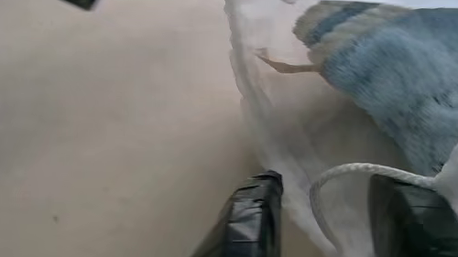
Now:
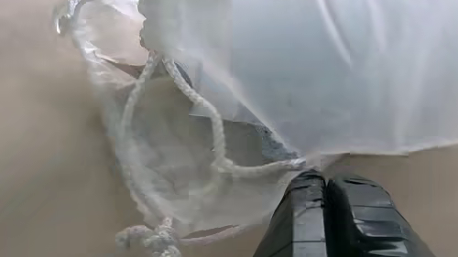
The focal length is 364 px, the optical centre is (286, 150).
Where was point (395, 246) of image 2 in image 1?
on the gripper
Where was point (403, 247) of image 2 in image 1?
on the gripper
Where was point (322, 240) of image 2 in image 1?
on the gripper
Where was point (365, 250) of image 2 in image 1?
on the gripper
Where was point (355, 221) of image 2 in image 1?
on the gripper
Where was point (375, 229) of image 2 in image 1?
on the gripper
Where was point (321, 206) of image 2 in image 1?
on the gripper
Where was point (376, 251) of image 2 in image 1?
on the gripper
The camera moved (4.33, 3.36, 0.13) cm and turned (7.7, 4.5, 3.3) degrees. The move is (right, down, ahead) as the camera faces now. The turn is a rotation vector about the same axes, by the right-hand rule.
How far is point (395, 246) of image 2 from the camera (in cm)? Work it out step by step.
In image 1: it moves with the camera, so can't triangulate
Depth ≈ 6.2 cm
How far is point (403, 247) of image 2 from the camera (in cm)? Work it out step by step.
In image 1: it moves with the camera, so can't triangulate
Depth ≈ 6.2 cm
